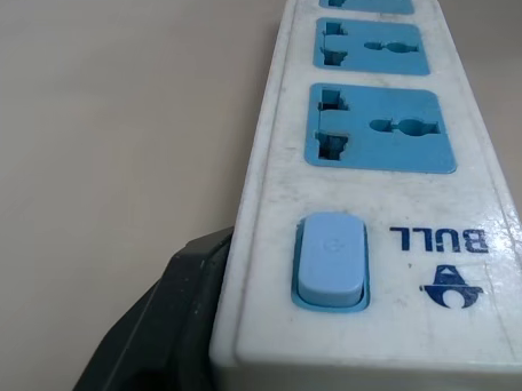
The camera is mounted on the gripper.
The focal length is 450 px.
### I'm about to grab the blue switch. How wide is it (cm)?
1cm

